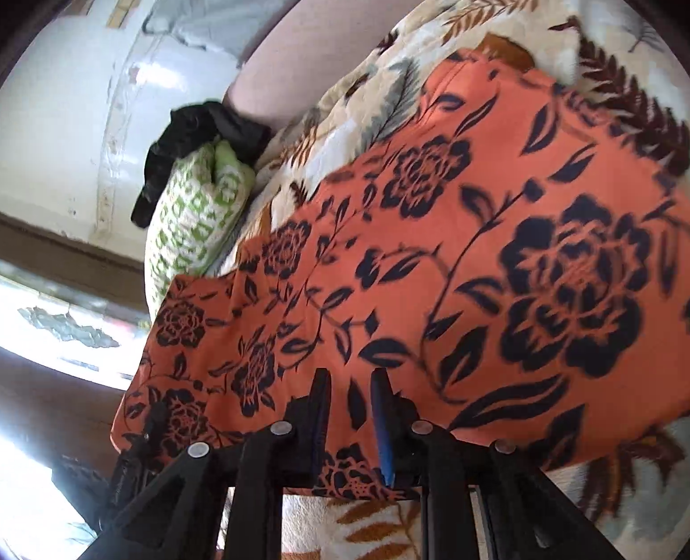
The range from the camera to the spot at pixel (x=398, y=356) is 5.1 in.
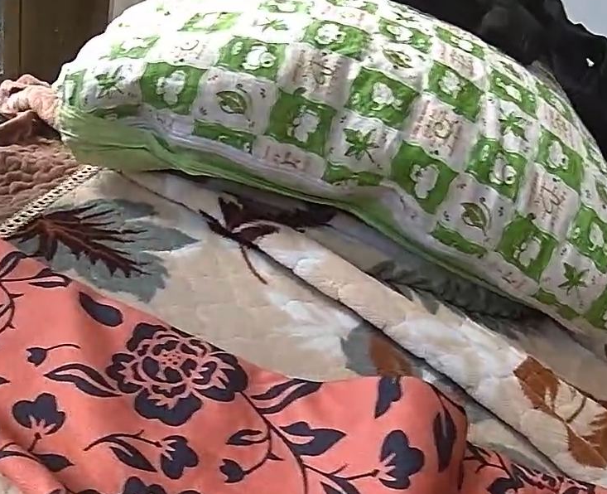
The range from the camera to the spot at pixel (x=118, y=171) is 16.9 in.
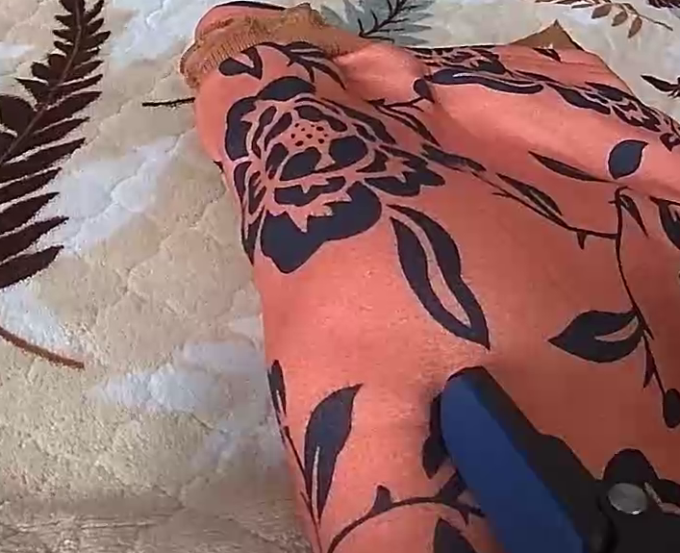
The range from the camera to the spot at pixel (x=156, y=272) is 7.5 in.
